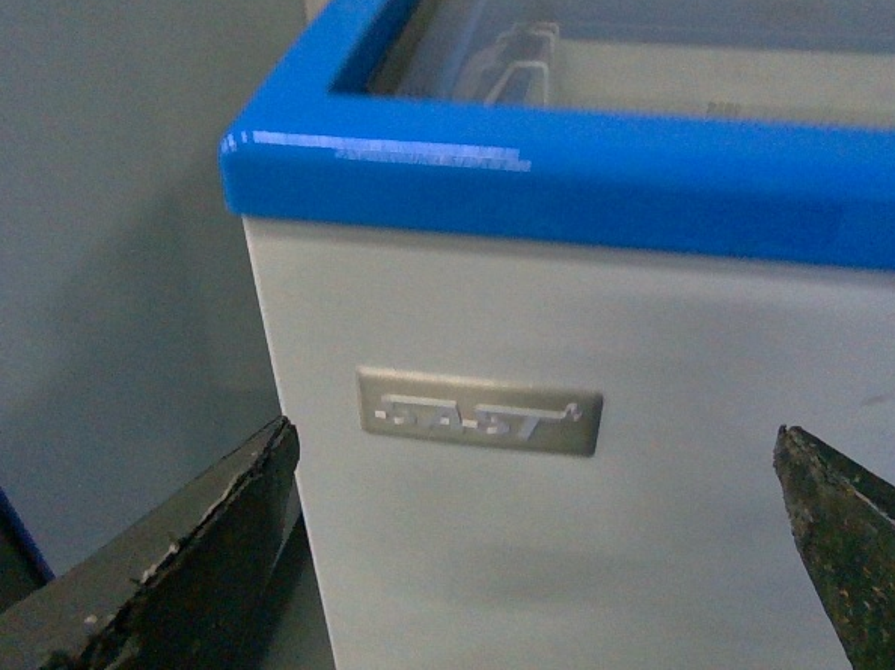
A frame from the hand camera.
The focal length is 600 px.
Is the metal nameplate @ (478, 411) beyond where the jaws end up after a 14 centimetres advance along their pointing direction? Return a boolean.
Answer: False
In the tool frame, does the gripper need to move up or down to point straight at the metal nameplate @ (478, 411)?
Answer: Down
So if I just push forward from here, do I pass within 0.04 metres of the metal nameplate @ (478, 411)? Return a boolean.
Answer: False
